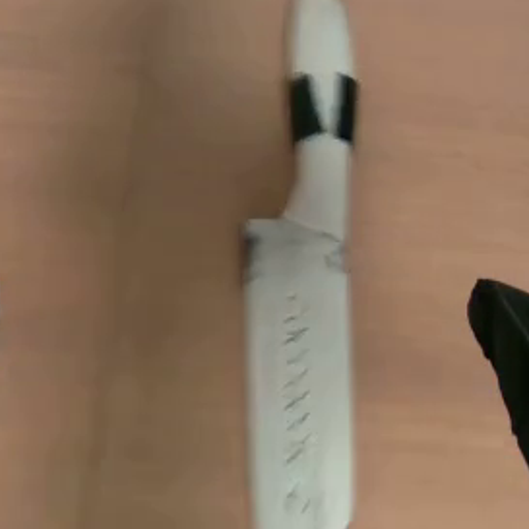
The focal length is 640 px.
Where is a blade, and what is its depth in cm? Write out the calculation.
Position in the image: (299, 367)
Endpoints: (246, 299), (347, 300)
Size in the image = sqrt((347 - 246)**2 + (300 - 299)**2) = 101 px
Physical size ~ 4.6 cm
Distance from the camera = focal length * physical size / size in the image = 640 * 4.6 / 101 = 29.1 cm
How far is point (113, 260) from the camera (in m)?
0.291
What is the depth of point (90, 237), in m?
0.294
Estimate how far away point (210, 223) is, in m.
0.296
